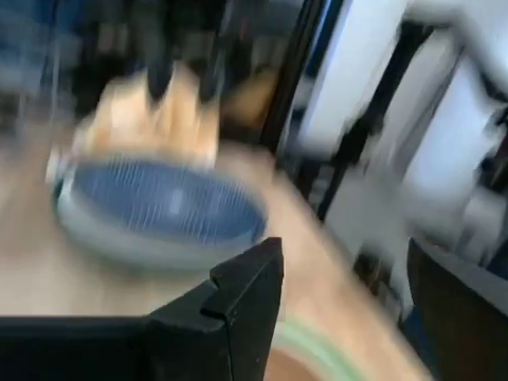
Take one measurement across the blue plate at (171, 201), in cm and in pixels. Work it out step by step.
Actual size ≈ 21.4 cm
Edge pixels: (73, 182), (265, 220)
Size in pixels = √((265 − 73)² + (220 − 182)²) = 196 px
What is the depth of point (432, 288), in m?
0.086
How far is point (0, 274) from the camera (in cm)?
29.1
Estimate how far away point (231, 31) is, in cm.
31.3
